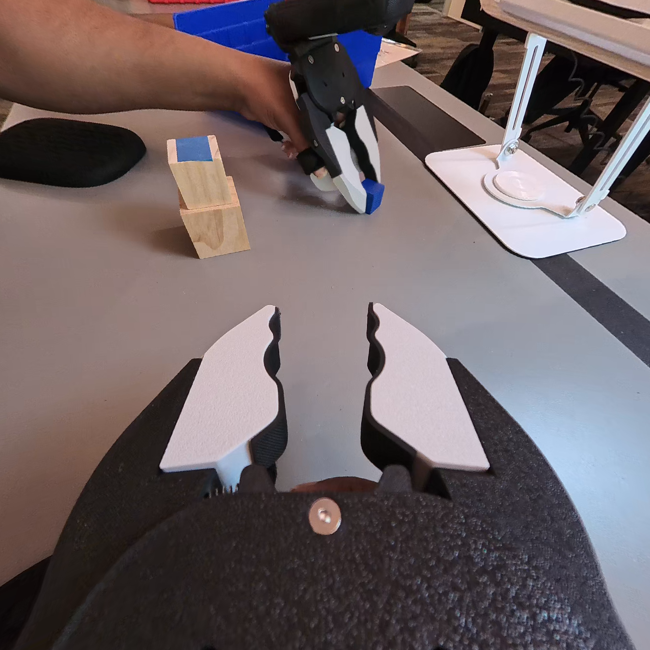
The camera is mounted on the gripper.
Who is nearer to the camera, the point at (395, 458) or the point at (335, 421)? the point at (395, 458)
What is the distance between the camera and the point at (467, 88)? 2.001 m
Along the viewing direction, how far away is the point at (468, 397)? 0.078 m
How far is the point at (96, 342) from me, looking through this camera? 0.219 m
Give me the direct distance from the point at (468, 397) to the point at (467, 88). 2.791 m
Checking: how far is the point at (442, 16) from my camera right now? 4.177 m
